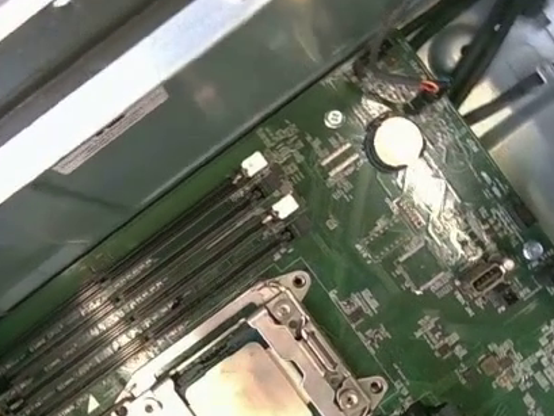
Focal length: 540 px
**Question:** So how far away from us is point x=505, y=358 in this picture? Reply in plain English.
**Answer:** Its depth is about 0.232 m.

**Question:** Along the viewing direction, how far away is point x=11, y=366? Reply in plain English.
**Answer:** The camera is 0.212 m from point x=11, y=366.

**Question:** How far away does point x=331, y=346 sit from the point where this was shot? Reply in plain English.
**Answer:** I'd say 0.224 m.

**Question:** Roughly how far is point x=331, y=346 from point x=11, y=366 in the actual scene? Reply in plain English.
**Answer:** It comes to 0.135 m.

**Question:** Can you tell how far point x=511, y=46 is from the camera? Reply in plain English.
**Answer:** 0.259 m.

